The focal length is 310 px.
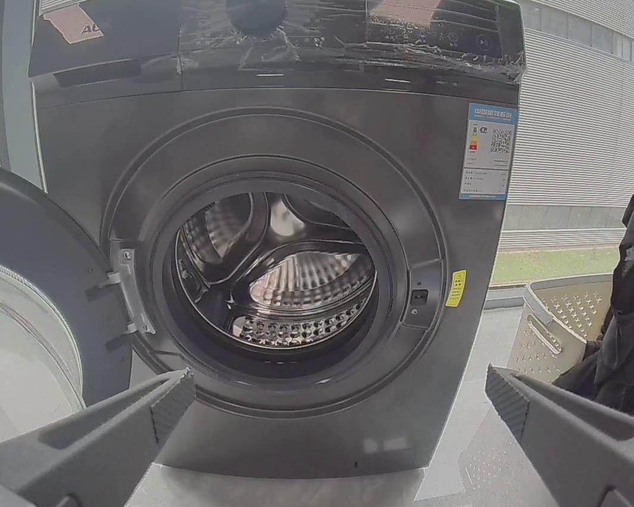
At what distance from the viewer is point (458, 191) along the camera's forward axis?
12.95 inches

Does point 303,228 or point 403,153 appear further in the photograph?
point 303,228

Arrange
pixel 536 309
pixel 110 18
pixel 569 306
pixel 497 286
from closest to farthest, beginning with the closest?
1. pixel 110 18
2. pixel 536 309
3. pixel 569 306
4. pixel 497 286

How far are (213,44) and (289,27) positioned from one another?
3.01 inches

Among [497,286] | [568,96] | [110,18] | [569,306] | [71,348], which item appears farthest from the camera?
[497,286]

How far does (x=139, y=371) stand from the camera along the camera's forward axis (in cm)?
44.6

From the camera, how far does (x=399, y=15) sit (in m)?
0.248

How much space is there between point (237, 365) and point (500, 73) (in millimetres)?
526

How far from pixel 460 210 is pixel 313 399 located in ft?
1.157

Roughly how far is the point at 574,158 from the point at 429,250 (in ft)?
3.577

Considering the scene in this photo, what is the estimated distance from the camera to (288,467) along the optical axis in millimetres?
551

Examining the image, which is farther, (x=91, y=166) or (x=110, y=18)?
(x=91, y=166)

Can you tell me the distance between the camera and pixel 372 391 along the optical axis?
0.462 meters

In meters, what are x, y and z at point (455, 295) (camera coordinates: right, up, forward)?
(0.183, -0.059, 0.390)

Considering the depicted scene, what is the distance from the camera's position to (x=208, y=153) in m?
0.316

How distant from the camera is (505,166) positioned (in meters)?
0.317

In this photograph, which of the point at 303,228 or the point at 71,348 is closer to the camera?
the point at 71,348

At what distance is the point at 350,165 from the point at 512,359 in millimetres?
676

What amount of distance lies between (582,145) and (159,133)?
138.1cm

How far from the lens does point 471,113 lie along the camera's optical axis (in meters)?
0.291

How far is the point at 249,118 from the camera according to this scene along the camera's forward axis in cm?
29.7

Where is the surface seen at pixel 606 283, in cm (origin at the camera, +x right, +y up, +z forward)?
(77.5, -10.4, 64.0)

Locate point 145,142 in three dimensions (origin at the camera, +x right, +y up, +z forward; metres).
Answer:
(-0.191, 0.118, 0.305)
